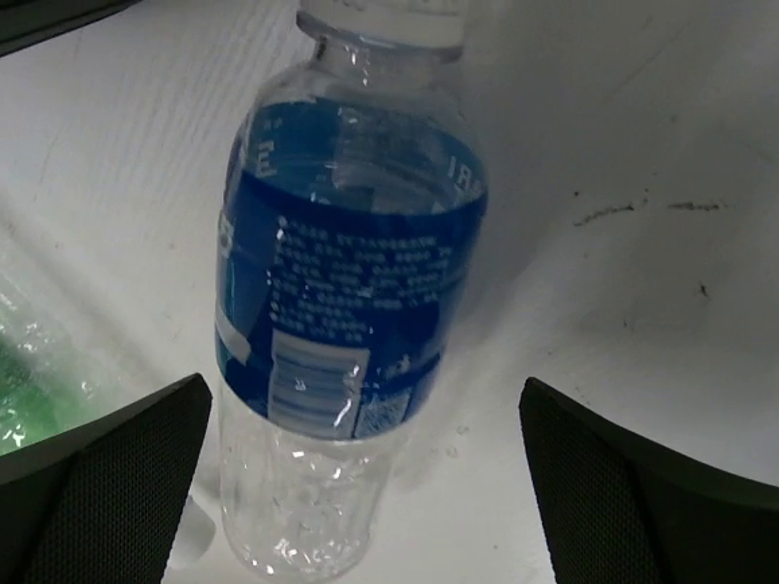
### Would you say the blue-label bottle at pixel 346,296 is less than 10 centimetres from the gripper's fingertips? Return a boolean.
True

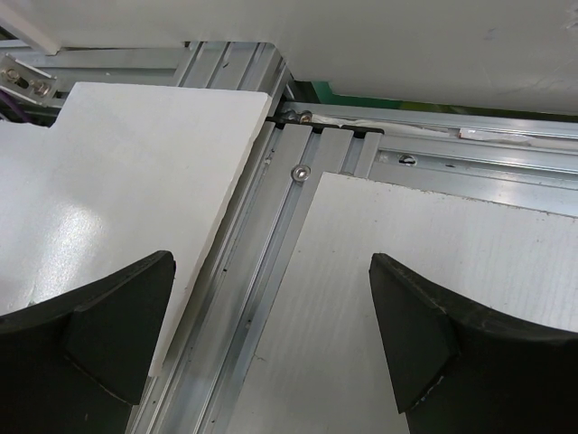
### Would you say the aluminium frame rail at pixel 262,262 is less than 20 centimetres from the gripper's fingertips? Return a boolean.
True

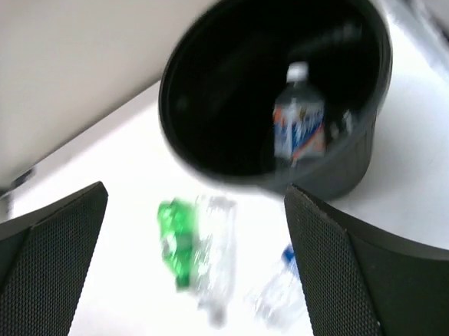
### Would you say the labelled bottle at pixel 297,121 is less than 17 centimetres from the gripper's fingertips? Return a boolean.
False

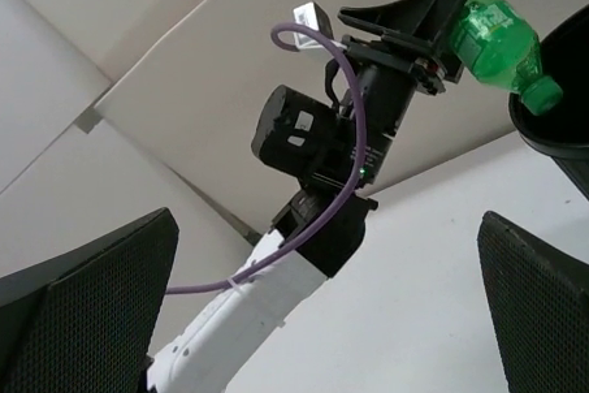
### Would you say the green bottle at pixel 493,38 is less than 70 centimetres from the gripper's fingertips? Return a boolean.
True

